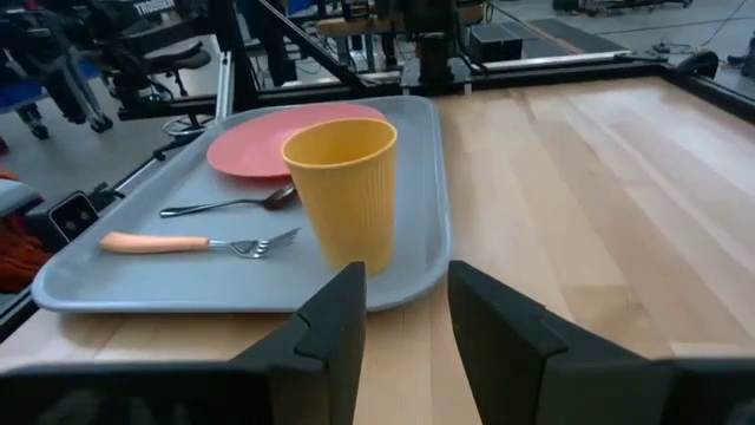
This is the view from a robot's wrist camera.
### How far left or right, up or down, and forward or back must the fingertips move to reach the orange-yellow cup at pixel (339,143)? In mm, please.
left 40; up 2; forward 202

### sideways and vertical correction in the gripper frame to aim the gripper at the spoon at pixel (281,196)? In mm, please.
left 110; down 66

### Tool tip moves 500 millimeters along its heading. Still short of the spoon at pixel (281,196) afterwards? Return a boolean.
false

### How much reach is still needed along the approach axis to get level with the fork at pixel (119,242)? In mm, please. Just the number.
228

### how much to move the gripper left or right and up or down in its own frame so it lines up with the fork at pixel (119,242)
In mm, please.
left 252; down 94

